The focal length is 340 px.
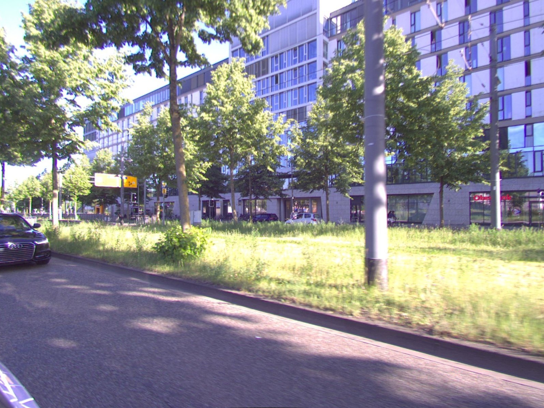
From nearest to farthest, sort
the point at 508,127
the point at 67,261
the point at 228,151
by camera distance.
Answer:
1. the point at 67,261
2. the point at 228,151
3. the point at 508,127

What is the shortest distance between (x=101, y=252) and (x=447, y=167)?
77.6 feet

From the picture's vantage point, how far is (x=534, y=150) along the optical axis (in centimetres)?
3294

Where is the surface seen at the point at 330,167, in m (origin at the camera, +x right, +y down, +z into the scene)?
(5.59, -3.37, 32.28)

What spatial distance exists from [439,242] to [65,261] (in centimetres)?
1300

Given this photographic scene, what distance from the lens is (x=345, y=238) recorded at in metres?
15.5

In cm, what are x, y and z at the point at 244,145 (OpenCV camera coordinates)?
(-176, -370, 2202)

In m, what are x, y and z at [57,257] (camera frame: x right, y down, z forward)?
(-6.66, 1.60, 10.44)

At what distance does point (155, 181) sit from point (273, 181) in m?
14.2

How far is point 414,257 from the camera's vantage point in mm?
9657

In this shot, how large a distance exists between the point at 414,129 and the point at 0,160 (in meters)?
22.6

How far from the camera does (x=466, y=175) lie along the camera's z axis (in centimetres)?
2427

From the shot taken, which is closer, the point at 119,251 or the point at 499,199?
the point at 119,251

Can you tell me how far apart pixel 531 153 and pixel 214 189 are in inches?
1387

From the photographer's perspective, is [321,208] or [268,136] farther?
[321,208]

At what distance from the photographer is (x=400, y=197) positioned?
41.3 meters

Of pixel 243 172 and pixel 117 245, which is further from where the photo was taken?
pixel 243 172

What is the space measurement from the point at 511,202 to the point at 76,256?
1505 inches

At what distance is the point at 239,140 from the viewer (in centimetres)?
2267

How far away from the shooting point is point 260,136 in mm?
22006

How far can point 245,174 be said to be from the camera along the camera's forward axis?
39854mm

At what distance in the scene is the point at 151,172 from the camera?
2886 cm

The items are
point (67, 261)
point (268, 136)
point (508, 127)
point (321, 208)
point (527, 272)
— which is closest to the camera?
point (527, 272)
